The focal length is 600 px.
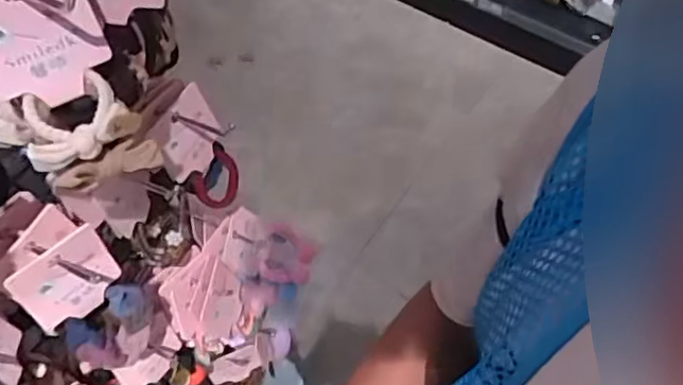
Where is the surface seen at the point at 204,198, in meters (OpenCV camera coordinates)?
(-0.105, 0.005, 0.466)

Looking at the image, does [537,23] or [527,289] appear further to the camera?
[537,23]

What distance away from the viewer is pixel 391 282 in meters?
1.665

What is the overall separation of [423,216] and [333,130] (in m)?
0.667

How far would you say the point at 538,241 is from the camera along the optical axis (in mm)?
329

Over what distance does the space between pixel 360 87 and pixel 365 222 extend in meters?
0.556

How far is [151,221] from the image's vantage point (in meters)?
0.462

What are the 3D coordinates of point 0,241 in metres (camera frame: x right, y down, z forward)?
(-0.204, 0.029, 0.370)

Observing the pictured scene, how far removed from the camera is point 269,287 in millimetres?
576

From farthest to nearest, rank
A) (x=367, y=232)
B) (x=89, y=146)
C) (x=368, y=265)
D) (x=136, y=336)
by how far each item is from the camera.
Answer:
(x=367, y=232), (x=368, y=265), (x=136, y=336), (x=89, y=146)

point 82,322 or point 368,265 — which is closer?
point 82,322

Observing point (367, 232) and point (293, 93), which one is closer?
point (367, 232)

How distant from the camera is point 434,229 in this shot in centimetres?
168.7

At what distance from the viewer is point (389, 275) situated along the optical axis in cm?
165.9

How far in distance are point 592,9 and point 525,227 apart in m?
1.969

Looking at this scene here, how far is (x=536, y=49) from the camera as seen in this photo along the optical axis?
2147 millimetres

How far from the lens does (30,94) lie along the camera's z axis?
27.3 centimetres

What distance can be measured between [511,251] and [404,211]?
1329mm

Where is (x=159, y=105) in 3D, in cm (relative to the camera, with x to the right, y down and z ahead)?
(-12.4, -5.9, 41.8)

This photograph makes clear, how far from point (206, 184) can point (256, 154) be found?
65.45 inches

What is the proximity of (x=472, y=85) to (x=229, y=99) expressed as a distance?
2.859 feet

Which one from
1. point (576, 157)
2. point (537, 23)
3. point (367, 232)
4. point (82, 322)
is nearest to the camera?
point (576, 157)

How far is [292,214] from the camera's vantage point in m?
1.862
